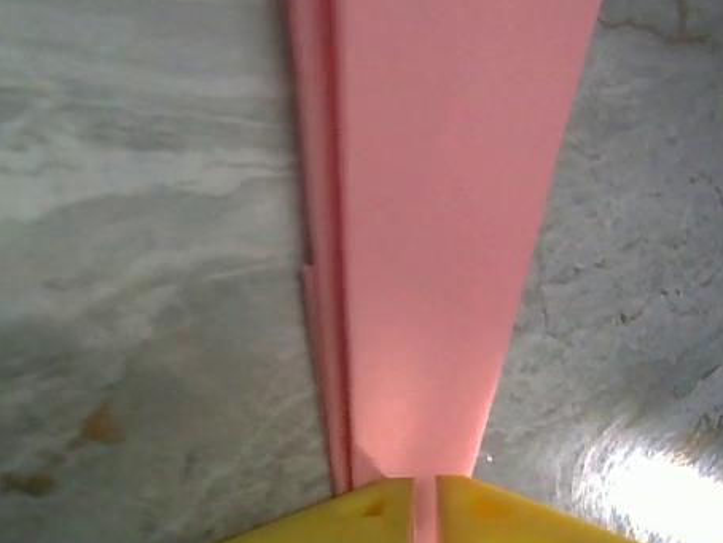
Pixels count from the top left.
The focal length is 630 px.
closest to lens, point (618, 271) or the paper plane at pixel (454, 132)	The paper plane at pixel (454, 132)
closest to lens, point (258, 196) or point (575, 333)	Point (258, 196)
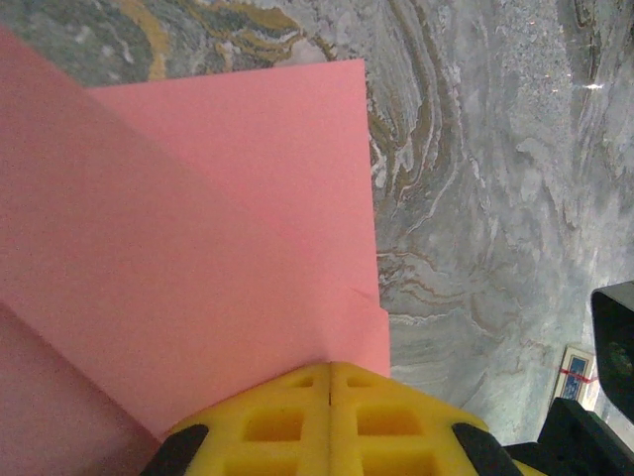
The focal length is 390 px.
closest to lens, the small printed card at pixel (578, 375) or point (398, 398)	Point (398, 398)
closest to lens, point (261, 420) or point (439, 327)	Point (261, 420)
